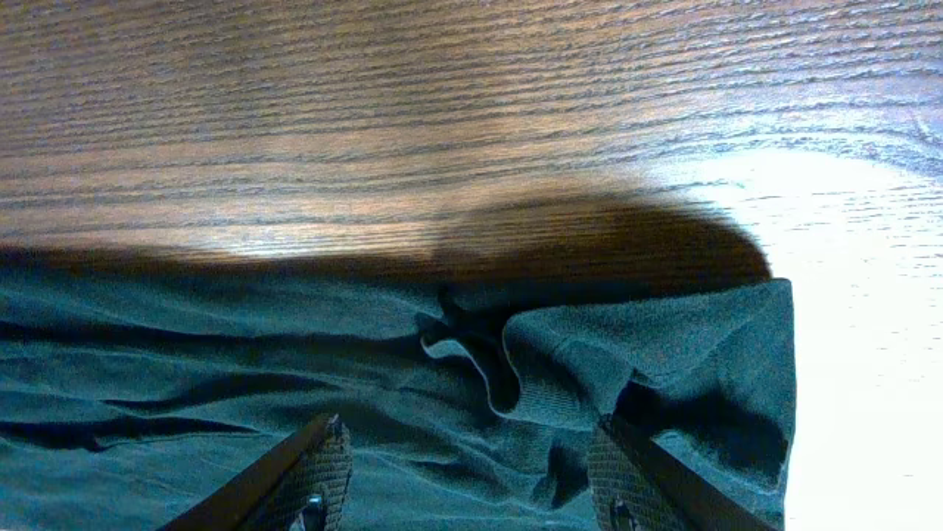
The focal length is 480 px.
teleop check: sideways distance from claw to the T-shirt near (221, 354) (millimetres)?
90 mm to the left
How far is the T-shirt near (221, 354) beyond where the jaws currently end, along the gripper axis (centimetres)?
approx. 7.2 cm
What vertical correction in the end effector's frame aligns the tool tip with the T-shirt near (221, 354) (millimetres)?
31 mm down
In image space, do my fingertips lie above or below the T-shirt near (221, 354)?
below
